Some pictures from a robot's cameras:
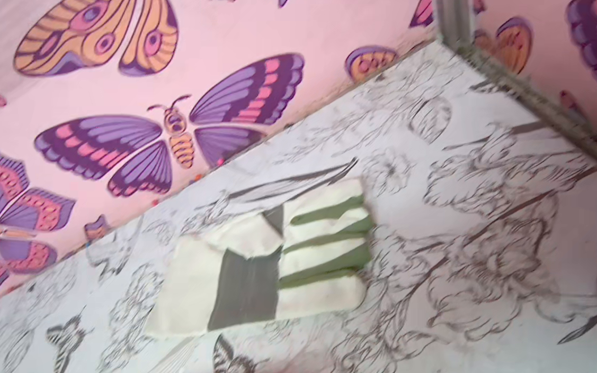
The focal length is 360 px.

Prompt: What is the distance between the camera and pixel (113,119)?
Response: 489 mm.

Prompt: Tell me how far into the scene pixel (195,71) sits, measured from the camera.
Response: 484 mm.

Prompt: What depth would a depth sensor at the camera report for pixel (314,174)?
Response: 434 mm.

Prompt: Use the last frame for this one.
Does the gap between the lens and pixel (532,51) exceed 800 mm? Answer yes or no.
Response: No.

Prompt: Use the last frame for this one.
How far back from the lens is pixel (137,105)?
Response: 487 mm.

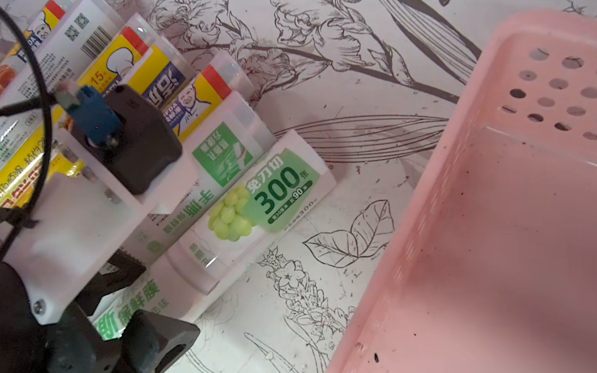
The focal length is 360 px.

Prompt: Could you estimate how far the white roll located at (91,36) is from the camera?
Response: 334 mm.

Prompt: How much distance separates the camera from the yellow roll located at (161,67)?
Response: 304 mm.

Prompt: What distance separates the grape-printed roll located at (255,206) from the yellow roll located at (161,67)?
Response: 154 mm.

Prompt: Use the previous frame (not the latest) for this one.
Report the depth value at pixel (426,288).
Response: 294 mm.

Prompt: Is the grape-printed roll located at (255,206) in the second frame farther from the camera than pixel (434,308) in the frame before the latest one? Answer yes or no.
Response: No.

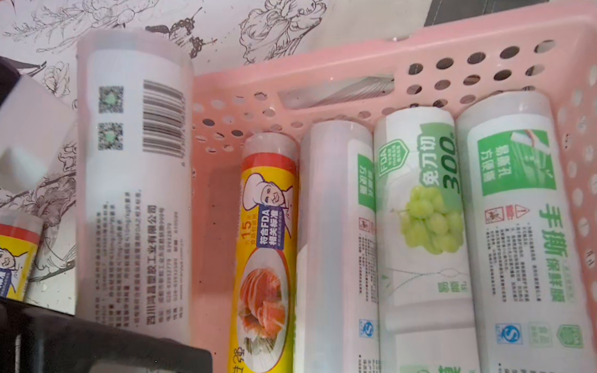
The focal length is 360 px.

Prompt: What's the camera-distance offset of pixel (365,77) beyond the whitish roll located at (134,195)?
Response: 82 mm.

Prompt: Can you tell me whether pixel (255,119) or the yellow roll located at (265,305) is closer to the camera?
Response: The yellow roll located at (265,305).

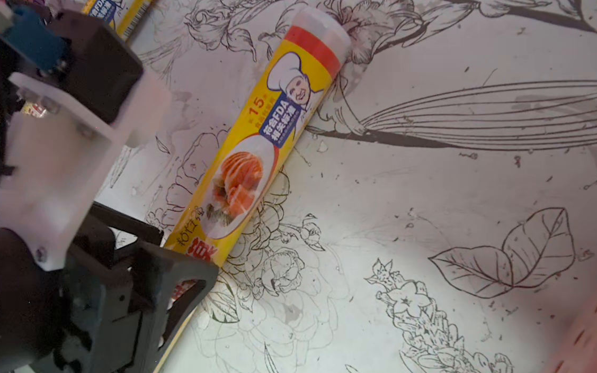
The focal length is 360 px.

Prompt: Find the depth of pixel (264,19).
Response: 291 mm.

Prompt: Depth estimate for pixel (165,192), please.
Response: 293 mm.

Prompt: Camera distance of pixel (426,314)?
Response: 195 mm.

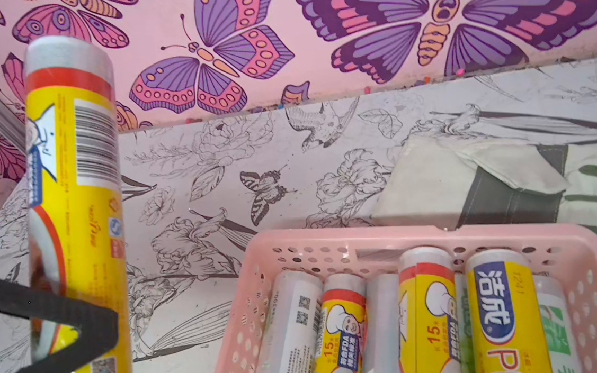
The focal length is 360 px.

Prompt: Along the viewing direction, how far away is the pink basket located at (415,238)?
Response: 277 mm.

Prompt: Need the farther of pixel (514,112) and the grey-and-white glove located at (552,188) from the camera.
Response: Pixel (514,112).

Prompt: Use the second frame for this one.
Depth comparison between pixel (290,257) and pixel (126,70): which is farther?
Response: Pixel (126,70).

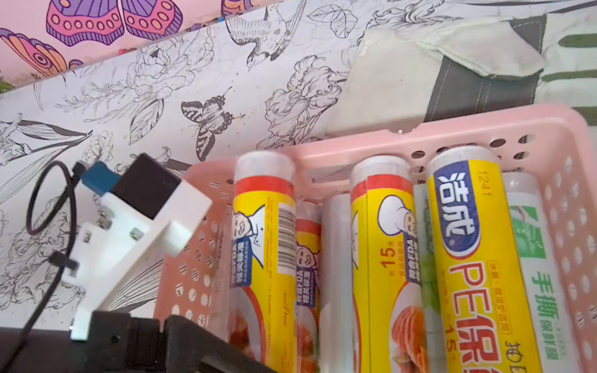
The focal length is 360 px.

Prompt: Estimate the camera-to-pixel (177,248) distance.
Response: 179 mm.

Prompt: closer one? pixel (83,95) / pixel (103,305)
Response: Pixel (103,305).

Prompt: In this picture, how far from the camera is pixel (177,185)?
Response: 182 mm.

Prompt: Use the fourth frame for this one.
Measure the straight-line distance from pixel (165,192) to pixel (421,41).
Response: 214 mm.

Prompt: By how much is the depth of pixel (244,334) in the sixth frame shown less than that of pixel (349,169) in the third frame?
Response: 37 mm.

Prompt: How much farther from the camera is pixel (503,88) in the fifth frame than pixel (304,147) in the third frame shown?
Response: 225 mm.

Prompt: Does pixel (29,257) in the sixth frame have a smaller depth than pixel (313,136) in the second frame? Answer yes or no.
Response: No.

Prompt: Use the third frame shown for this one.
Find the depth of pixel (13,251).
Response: 294 mm.

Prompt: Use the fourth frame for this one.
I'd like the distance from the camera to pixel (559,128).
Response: 193 mm.

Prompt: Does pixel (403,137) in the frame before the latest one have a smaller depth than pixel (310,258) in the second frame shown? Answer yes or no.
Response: No.

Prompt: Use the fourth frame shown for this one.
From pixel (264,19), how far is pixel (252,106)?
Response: 96 mm.

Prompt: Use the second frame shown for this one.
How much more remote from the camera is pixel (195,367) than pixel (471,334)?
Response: 39 mm.

